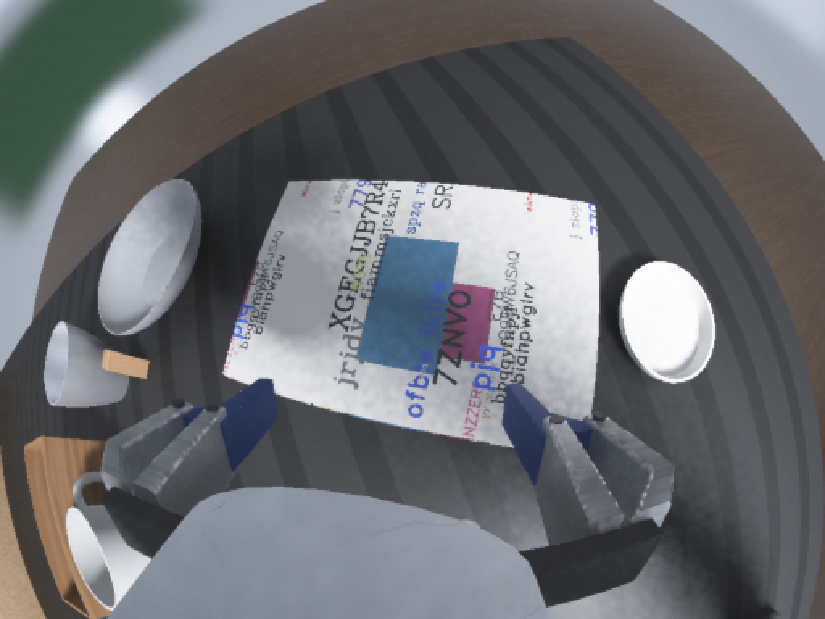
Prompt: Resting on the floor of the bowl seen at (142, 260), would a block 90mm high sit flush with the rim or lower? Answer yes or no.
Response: no

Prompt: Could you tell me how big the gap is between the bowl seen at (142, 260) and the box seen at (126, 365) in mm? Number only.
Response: 15

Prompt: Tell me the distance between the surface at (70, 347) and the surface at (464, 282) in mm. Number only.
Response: 342

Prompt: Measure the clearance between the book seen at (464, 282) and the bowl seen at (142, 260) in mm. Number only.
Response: 67

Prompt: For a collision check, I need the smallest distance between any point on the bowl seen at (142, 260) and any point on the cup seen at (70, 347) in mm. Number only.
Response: 19

